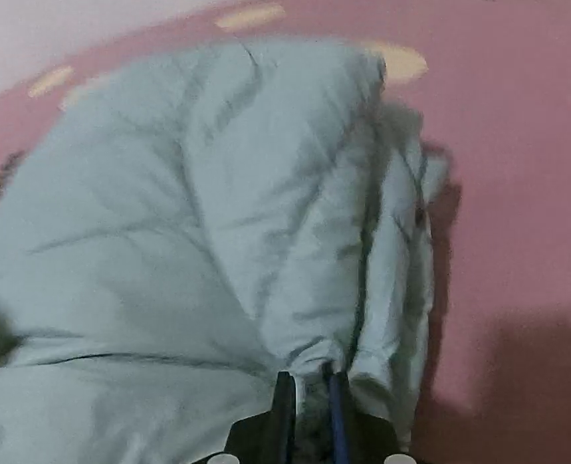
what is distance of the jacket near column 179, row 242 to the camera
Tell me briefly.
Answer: From the lens, the jacket near column 179, row 242 is about 0.158 metres away.
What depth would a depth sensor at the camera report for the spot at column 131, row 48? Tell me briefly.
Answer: The range from the camera to the spot at column 131, row 48 is 0.626 metres.
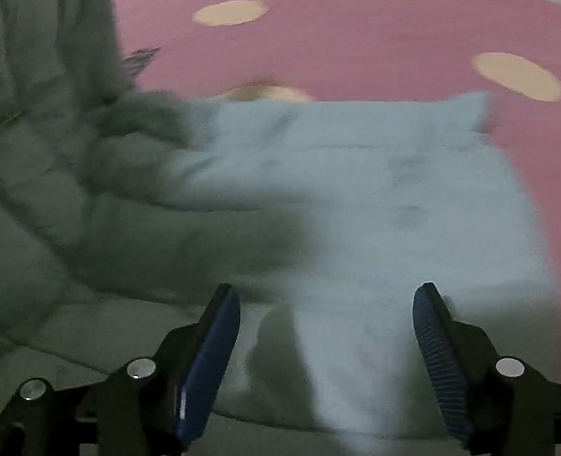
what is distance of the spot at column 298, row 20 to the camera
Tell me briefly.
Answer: From the lens, the spot at column 298, row 20 is about 0.446 metres away.
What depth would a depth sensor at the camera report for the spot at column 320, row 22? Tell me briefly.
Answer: The range from the camera to the spot at column 320, row 22 is 0.436 metres.
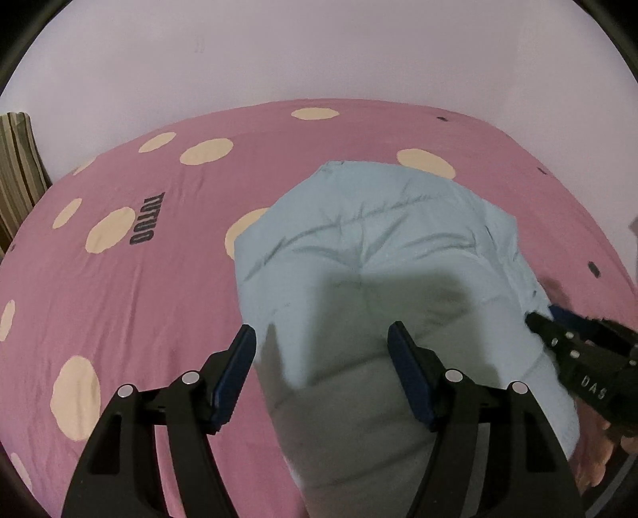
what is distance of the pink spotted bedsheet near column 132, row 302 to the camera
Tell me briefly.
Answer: From the lens, the pink spotted bedsheet near column 132, row 302 is about 0.194 metres away.
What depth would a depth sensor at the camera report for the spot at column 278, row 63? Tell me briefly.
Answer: The range from the camera to the spot at column 278, row 63 is 0.467 metres.
